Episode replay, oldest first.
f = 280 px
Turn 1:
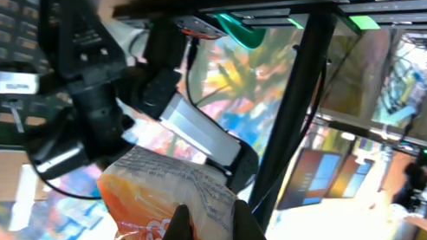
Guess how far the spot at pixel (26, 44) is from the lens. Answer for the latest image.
Looks like 40.3 cm.
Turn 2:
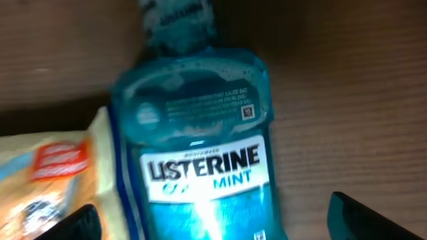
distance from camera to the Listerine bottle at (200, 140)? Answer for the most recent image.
12.0 cm.
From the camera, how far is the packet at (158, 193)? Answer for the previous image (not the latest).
10.7 cm.
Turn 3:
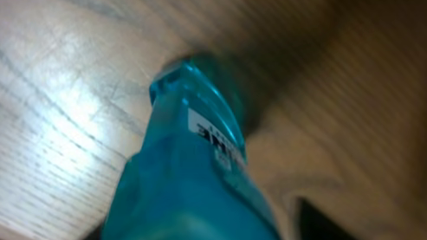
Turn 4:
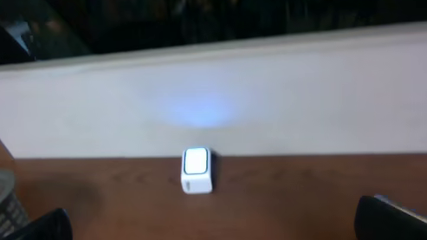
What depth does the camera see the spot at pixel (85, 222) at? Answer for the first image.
Close to 104.5 cm.
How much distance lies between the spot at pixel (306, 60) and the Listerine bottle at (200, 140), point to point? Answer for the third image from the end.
It's about 7.7 cm.
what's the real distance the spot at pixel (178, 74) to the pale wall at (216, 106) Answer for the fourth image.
Close to 14.5 cm.
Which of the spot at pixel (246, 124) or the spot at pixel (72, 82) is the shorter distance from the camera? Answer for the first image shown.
The spot at pixel (72, 82) is closer to the camera.
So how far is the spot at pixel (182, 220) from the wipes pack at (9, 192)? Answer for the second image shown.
My estimate is 7.4 cm.
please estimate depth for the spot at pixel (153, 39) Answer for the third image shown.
Maybe 16.7 cm.
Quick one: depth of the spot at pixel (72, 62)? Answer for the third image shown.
About 16.7 cm.
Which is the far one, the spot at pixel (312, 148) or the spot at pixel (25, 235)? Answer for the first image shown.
The spot at pixel (312, 148) is the farther one.
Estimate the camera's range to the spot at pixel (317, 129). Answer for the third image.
It's roughly 20.2 cm from the lens.
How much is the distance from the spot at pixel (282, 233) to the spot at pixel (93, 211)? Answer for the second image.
9.9 cm or so.
